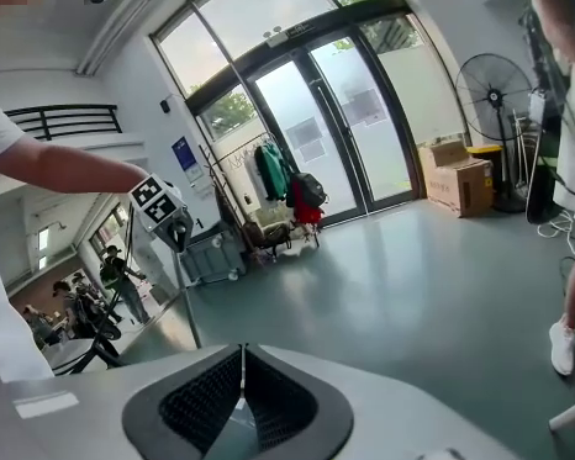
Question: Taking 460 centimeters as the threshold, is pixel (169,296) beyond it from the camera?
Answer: Nope.

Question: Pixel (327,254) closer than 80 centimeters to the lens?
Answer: Nope.

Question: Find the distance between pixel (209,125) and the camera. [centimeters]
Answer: I'd say 248.8 centimeters.

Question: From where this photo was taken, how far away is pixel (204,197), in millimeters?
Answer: Maybe 2596 millimeters.

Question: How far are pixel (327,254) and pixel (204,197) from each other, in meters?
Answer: About 1.902 meters, straight-line.

